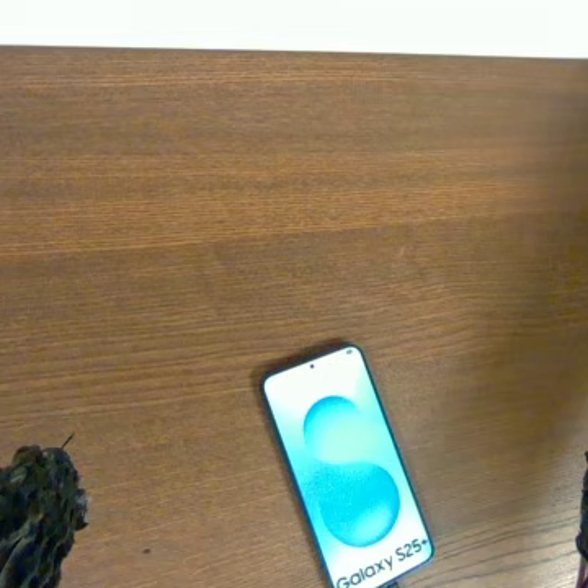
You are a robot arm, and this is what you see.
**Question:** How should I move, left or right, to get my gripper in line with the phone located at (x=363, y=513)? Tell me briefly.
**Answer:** The phone? right.

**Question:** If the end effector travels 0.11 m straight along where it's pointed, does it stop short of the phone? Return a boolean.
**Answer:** True

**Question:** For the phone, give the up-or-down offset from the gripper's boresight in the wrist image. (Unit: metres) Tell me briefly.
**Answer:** Should be 0.22 m down.

